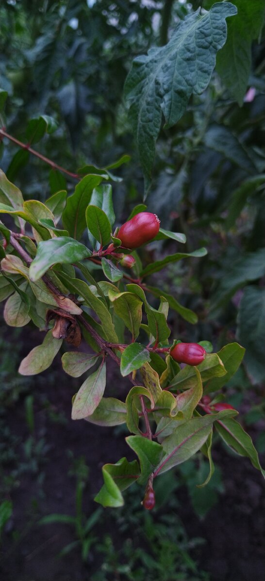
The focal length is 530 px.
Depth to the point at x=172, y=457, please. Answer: 0.272 m
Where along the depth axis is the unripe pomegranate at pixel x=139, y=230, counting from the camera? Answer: 0.287 m
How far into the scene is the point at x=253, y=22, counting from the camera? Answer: 0.338 m
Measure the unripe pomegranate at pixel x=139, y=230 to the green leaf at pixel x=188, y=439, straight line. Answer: 0.114 m
